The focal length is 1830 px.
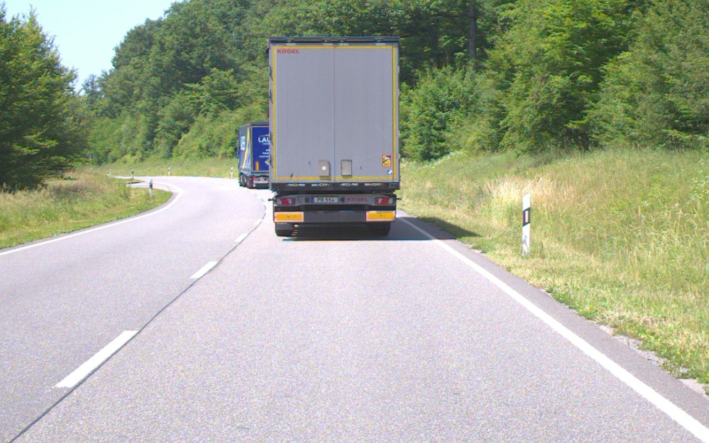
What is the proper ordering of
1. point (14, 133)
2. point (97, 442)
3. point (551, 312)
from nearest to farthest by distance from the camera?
point (97, 442)
point (551, 312)
point (14, 133)

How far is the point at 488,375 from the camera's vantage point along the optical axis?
43.1 feet

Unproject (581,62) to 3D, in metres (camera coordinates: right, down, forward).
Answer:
(8.03, -5.60, 64.67)

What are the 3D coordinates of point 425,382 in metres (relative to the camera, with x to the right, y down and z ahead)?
(0.49, 1.11, 12.68)

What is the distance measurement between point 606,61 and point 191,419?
54473mm

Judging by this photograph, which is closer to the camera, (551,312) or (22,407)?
(22,407)

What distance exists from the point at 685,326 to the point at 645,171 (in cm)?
3049

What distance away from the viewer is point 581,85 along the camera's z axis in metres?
64.4

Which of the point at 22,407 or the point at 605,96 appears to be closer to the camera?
the point at 22,407

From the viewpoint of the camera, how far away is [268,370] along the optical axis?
43.9 ft

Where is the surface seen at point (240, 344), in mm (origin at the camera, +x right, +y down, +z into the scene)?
(-942, 1016, 15232)

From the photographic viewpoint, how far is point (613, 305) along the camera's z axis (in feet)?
63.1

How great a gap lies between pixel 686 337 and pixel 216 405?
5613 millimetres

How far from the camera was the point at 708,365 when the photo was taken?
543 inches

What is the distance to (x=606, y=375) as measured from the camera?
13.2 metres

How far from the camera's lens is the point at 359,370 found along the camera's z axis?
44.2ft

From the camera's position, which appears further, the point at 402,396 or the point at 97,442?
the point at 402,396

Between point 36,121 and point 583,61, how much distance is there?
76.5 feet

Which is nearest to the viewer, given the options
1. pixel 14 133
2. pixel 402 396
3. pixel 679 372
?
pixel 402 396

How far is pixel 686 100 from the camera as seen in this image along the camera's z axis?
4777 centimetres

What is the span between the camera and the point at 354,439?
33.1 feet

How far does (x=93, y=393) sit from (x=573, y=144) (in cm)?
6125

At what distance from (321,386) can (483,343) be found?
10.4 ft
